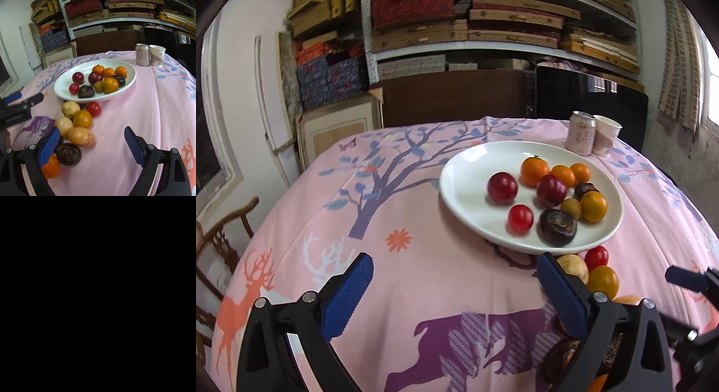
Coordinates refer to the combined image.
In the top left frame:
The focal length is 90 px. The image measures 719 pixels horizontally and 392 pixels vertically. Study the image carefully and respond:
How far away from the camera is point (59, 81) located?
0.299 metres

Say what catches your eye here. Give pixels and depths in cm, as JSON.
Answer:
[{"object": "red tomato", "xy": [74, 88], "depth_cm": 25.1}, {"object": "small yellow-green fruit", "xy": [98, 86], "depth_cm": 23.1}, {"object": "paper cup", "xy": [157, 55], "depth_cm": 28.9}, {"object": "orange", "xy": [50, 168], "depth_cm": 9.0}, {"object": "drink can", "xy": [142, 54], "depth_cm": 31.7}, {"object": "bigger orange-yellow fruit", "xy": [110, 85], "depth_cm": 21.4}]

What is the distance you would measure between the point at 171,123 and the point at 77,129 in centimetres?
17.8

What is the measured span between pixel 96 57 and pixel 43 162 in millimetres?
540

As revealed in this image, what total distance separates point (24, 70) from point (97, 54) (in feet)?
3.975

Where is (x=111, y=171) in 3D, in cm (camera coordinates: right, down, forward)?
(2.3, 11.0, 10.6)

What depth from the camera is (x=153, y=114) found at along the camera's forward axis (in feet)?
0.550

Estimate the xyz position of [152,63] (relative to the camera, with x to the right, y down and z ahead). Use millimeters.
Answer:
(236, -152, 333)

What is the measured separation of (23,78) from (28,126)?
4.204 ft

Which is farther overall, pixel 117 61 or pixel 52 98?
pixel 117 61

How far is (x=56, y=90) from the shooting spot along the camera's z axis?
0.245 metres

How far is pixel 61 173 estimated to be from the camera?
0.109 m

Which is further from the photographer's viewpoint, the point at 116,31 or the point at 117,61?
the point at 116,31

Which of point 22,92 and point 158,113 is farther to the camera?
point 22,92

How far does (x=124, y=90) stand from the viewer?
7.60 inches

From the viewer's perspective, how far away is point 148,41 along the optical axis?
78.1 centimetres

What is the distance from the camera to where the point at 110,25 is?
37.71 inches

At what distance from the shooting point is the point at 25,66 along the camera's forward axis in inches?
41.09
